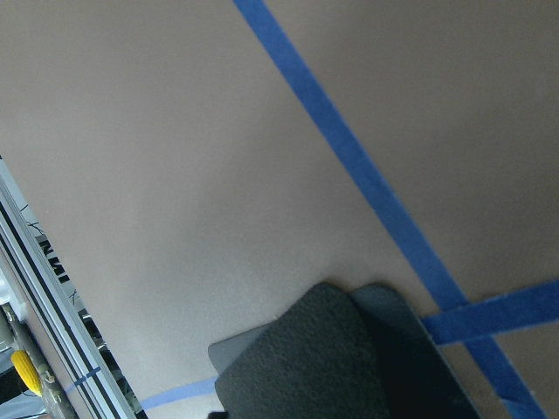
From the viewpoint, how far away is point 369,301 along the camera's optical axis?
0.143 metres

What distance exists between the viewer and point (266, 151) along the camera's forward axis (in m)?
0.155

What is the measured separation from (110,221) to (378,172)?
0.233m

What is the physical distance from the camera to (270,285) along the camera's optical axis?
18.5 cm

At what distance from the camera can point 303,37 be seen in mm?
126

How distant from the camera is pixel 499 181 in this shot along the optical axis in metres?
0.100

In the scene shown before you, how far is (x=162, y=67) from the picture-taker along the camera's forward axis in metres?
0.183

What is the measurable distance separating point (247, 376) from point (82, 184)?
0.644 feet

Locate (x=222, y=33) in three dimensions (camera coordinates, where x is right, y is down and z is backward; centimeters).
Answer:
(-2.1, -6.5, -14.9)

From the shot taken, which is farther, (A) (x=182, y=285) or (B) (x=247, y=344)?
(A) (x=182, y=285)

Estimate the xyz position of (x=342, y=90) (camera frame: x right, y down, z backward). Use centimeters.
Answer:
(1.9, -3.6, -12.2)

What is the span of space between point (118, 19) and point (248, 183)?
106mm

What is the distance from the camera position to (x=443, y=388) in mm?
132

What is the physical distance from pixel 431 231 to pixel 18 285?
1123 millimetres

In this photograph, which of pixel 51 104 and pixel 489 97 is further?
pixel 51 104

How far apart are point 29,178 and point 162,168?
0.900 ft

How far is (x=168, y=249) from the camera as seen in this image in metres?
0.246

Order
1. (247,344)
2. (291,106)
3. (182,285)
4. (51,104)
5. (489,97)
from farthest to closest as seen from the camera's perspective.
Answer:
(51,104) → (182,285) → (247,344) → (291,106) → (489,97)

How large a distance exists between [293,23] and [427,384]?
0.414ft

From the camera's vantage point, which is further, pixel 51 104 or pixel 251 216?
pixel 51 104

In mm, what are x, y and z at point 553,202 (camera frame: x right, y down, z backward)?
(64, -1, -94)

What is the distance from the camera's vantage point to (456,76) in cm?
9.9

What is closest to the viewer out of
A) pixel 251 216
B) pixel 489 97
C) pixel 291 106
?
pixel 489 97
